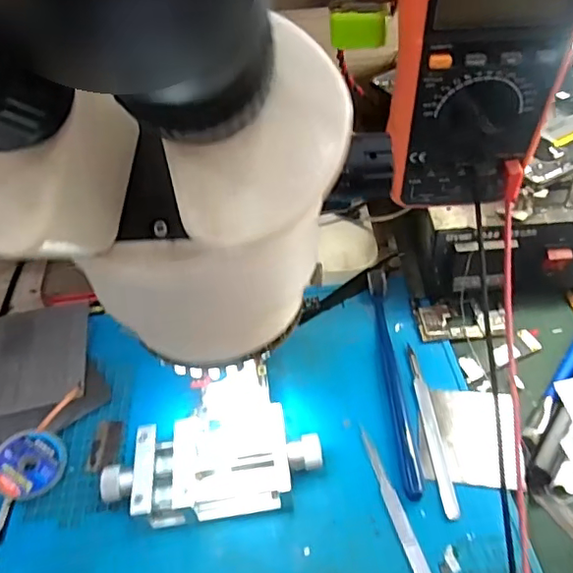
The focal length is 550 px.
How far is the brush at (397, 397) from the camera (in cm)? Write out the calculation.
Opposite edges: (374, 270), (416, 501)
Actual size parallel to the image plane ≈ 17.7 cm
Size in the image = sqrt((416 - 374)^2 + (501 - 270)^2) = 235 px
Distance = focal length * actual size / size in the image = 550 * 17.7 / 235 = 41.4 cm
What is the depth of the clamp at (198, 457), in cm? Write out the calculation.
Opposite edges: (99, 486), (321, 447)
Actual size parallel to the image plane ≈ 14.7 cm
Size in the image = sqrt((321 - 99)^2 + (486 - 447)^2) = 225 px
Distance = focal length * actual size / size in the image = 550 * 14.7 / 225 = 35.9 cm
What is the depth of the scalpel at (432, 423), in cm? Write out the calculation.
Opposite edges: (408, 345), (454, 520)
Actual size parallel to the image plane ≈ 12.8 cm
Size in the image = sqrt((454 - 408)^2 + (520 - 345)^2) = 181 px
Distance = focal length * actual size / size in the image = 550 * 12.8 / 181 = 38.9 cm
